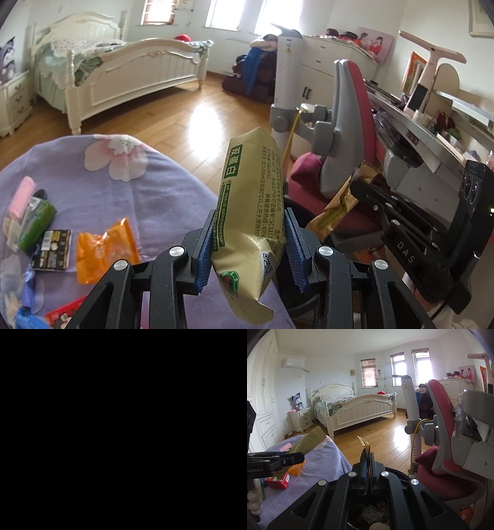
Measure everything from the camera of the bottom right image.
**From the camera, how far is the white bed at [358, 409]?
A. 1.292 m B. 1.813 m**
B.

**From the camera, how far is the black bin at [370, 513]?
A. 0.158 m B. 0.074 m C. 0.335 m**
C.

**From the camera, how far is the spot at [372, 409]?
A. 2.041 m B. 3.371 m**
A.

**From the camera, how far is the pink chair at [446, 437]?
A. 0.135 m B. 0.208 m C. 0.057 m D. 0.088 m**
B.

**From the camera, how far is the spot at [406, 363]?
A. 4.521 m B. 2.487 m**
B.

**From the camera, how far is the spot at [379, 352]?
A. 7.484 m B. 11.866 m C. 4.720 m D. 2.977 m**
D.

